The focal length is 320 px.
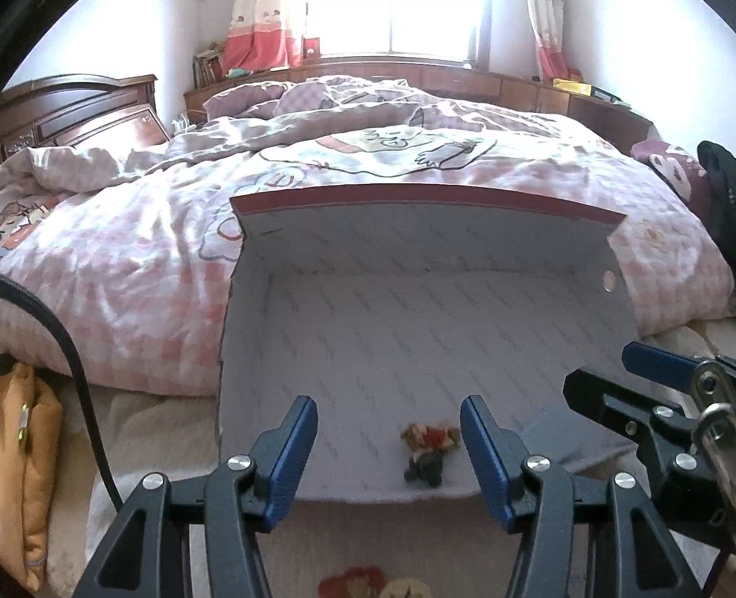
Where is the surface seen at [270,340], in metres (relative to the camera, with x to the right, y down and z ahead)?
(-0.073, 0.030, 0.225)

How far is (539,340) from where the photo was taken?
21.9cm

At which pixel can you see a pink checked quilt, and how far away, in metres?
[141, 264], 0.243 metres

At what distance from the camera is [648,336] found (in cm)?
23.9

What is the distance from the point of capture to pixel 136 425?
204 mm

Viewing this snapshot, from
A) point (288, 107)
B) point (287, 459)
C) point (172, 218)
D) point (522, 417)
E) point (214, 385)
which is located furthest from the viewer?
point (288, 107)

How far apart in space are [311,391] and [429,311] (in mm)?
104

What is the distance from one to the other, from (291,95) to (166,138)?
1.033 metres

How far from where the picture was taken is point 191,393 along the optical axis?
22.2 centimetres

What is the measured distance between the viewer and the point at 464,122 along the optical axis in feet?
2.657

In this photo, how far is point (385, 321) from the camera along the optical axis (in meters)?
0.230

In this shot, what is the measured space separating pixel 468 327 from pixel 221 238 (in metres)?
0.221

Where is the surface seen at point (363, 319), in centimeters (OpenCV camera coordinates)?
(-0.3, 1.5, 23.1)

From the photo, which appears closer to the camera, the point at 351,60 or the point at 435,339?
the point at 435,339

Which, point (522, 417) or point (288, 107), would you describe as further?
point (288, 107)

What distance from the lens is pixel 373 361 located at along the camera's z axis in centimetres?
21.6

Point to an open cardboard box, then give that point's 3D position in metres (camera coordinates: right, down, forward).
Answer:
(422,336), at (0.039, 0.027, 0.224)

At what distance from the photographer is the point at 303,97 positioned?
0.771 meters

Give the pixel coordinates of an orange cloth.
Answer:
[18,448]

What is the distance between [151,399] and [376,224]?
0.799ft
